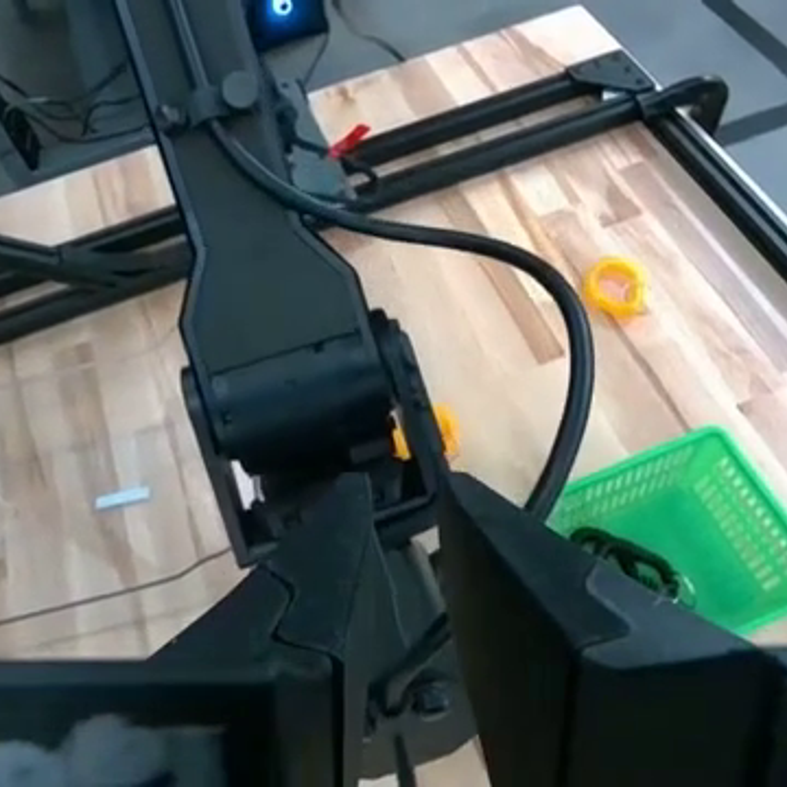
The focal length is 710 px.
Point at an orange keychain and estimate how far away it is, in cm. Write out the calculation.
Position in the image: (619, 272)
Endpoints: (589, 274), (643, 298)
Span in the image = sqrt((643 - 589)^2 + (298 - 274)^2) = 59 px
True span ≈ 4.5 cm
Depth = focal length * true span / span in the image = 710 * 4.5 / 59 = 54.2 cm
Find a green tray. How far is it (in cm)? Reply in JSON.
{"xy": [687, 501], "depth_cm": 46.7}
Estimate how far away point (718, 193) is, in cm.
58.9
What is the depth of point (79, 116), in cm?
180.4
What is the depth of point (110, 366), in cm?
58.2
